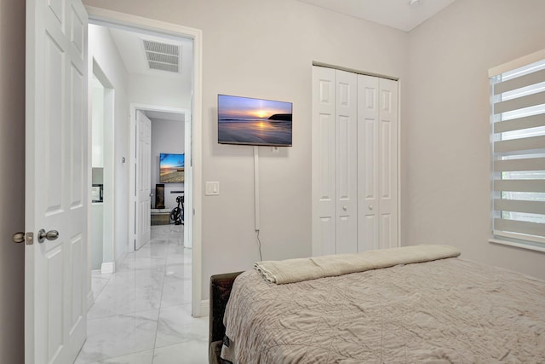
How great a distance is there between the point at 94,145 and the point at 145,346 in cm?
271

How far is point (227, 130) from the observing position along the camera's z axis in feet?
7.90

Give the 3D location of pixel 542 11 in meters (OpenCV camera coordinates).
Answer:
(2.09, -1.32, 2.09)

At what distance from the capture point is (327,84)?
292 centimetres

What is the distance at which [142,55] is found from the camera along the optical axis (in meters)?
4.02

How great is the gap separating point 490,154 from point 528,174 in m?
0.32

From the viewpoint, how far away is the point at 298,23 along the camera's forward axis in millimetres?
2746

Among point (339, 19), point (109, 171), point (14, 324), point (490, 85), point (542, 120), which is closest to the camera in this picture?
point (14, 324)

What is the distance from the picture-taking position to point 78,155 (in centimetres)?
185

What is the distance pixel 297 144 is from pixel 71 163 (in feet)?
6.11

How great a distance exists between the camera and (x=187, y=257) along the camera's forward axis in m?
4.30

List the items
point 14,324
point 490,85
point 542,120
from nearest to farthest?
point 14,324 → point 542,120 → point 490,85

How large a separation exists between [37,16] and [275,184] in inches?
77.1

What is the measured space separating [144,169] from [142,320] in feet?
11.0

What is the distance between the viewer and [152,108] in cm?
469

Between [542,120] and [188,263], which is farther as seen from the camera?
[188,263]

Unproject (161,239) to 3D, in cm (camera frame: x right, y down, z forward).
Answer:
(-224, 117, 545)

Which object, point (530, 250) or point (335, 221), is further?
point (335, 221)

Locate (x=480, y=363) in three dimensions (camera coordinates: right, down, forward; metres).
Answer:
(0.54, 0.47, 0.71)

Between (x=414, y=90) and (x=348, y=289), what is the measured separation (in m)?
2.89

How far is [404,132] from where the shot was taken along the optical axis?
3.30 m

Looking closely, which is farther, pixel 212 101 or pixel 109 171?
pixel 109 171

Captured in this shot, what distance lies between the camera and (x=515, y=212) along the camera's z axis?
2.27m
